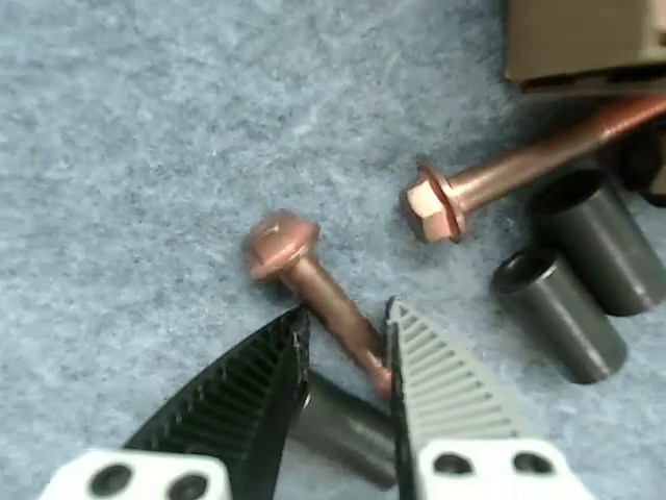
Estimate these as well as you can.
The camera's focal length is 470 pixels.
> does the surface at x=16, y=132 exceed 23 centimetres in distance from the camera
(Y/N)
N
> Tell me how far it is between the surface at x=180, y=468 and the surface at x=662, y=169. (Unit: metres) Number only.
0.11
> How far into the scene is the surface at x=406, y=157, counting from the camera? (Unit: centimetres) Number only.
12
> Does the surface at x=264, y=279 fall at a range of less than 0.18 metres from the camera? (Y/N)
Y
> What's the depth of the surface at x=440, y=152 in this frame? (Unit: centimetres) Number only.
12
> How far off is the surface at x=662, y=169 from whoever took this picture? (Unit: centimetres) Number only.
10
